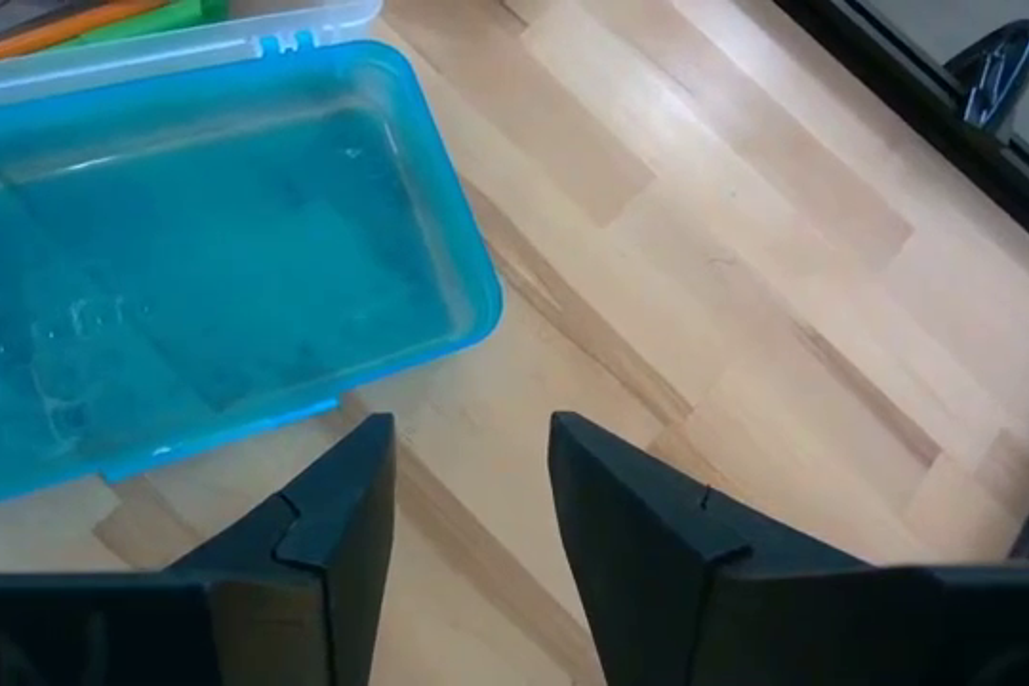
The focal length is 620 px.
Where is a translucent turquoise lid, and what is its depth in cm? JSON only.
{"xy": [147, 286], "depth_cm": 24.1}
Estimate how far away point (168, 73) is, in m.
0.231
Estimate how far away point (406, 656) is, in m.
0.225
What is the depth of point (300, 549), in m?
0.061
